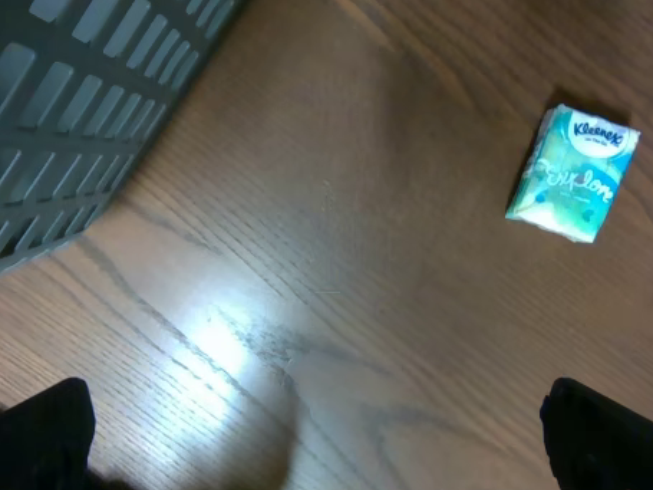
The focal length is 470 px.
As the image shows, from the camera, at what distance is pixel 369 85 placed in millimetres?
315

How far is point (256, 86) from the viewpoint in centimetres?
31.8

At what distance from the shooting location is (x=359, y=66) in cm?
31.4

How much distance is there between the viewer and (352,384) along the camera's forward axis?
1.108ft

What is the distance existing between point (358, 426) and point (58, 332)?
0.234m

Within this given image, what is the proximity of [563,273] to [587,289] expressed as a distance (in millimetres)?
20

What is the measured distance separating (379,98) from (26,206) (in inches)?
8.64

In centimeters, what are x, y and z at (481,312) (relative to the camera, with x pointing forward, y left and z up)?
(32.8, -10.8, -4.7)

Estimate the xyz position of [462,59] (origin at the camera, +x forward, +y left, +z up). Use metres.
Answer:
(0.311, -0.091, 0.123)

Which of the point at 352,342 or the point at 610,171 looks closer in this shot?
the point at 610,171

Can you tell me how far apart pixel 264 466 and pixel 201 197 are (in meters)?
0.204

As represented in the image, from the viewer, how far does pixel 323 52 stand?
31.4 centimetres

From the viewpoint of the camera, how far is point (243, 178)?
325mm

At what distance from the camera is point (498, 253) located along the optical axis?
1.062 feet

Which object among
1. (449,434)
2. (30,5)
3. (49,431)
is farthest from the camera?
(449,434)

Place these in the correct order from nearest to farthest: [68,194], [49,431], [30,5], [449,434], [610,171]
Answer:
[49,431] < [30,5] < [68,194] < [610,171] < [449,434]

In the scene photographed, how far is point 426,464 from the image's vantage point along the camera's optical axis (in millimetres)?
342

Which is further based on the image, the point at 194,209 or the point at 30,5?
the point at 194,209

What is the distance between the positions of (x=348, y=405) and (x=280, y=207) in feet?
0.496

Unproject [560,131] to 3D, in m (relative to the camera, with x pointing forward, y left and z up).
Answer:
(0.287, -0.143, 0.069)

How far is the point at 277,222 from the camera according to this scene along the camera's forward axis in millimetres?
327

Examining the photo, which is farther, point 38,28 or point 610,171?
point 610,171

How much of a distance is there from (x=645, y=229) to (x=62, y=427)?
35.5 centimetres
